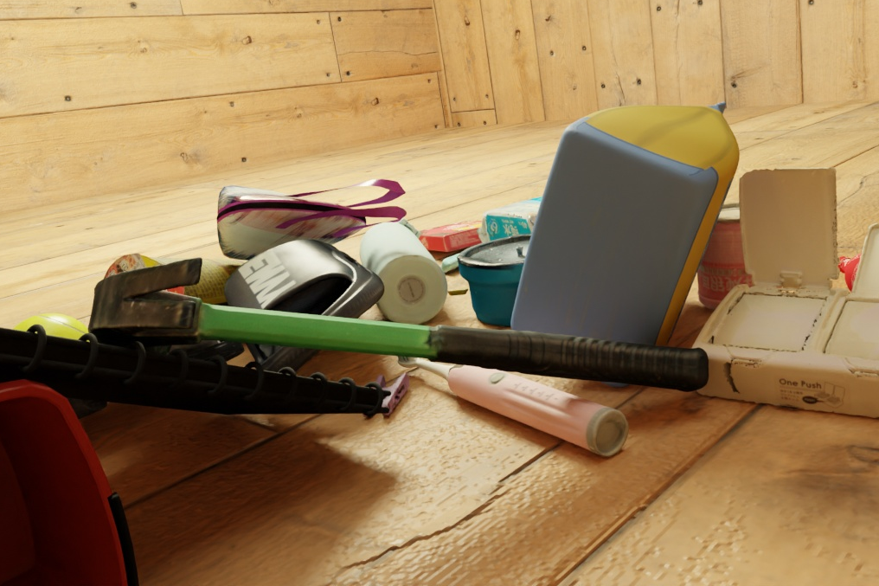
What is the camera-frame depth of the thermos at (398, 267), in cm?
78.0
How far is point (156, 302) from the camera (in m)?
0.647
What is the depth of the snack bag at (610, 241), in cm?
56.8
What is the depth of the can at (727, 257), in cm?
64.1
